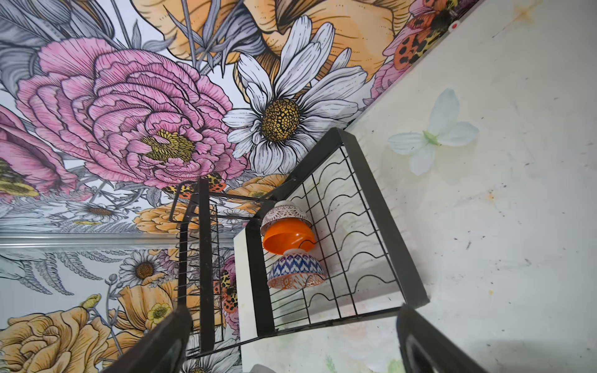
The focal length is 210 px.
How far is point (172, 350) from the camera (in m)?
0.076
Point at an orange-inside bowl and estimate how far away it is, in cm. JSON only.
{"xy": [289, 238], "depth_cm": 46.4}
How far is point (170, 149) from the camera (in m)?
0.423
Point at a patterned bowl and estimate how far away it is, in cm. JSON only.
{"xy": [297, 271], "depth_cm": 36.9}
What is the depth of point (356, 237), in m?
0.364
